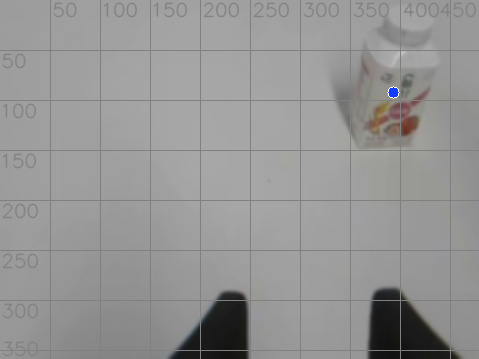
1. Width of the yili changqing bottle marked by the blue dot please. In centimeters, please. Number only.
5.7
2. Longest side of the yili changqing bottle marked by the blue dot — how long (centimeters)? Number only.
11.8
